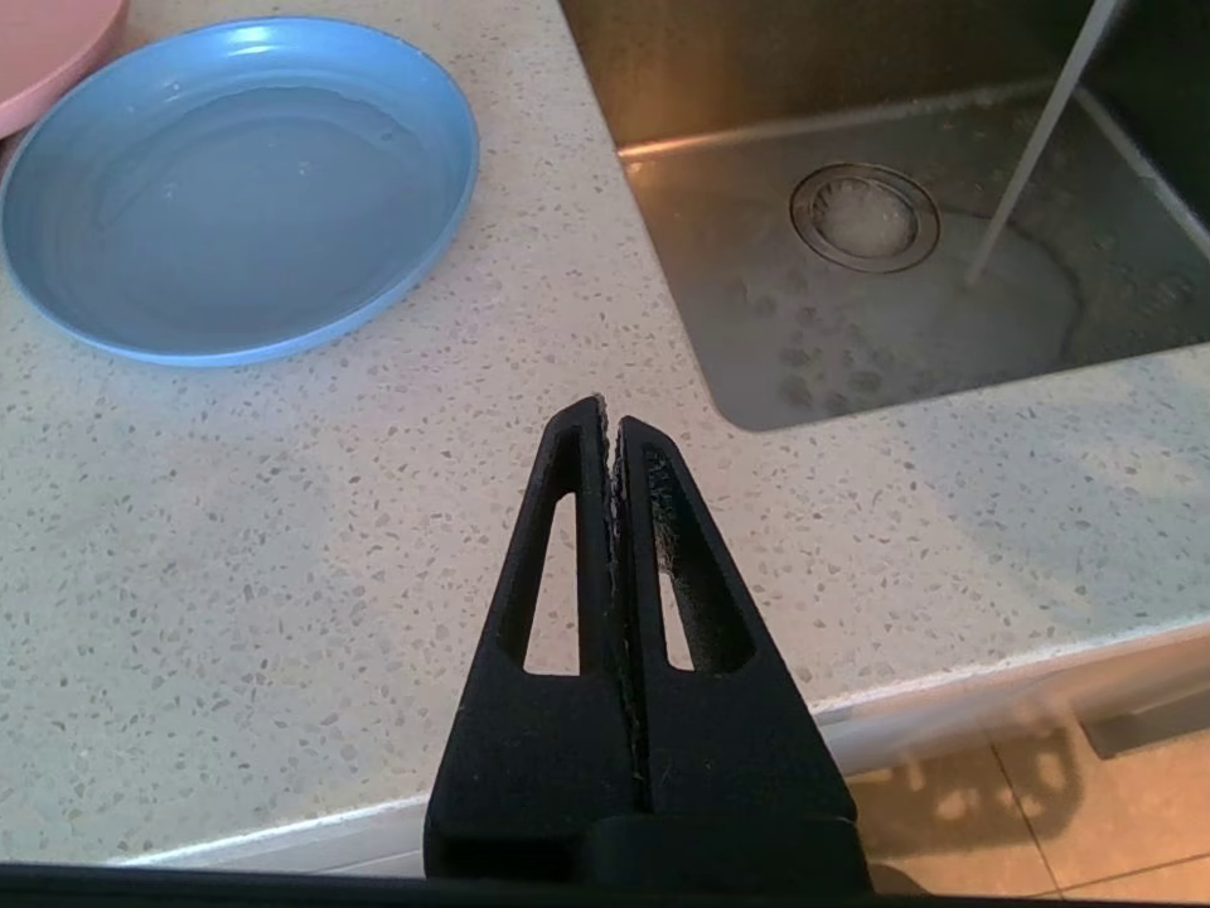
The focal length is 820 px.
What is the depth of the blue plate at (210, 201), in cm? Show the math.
Actual span ≈ 20.5 cm
Edge pixels: (8, 272), (471, 112)
Apparent span = √((471 - 8)² + (272 - 112)²) = 490 px
Depth = focal length · actual span / apparent span = 820 · 20.5 / 490 = 34.3 cm
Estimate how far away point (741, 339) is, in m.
0.609
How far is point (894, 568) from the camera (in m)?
0.284
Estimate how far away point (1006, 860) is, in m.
1.016
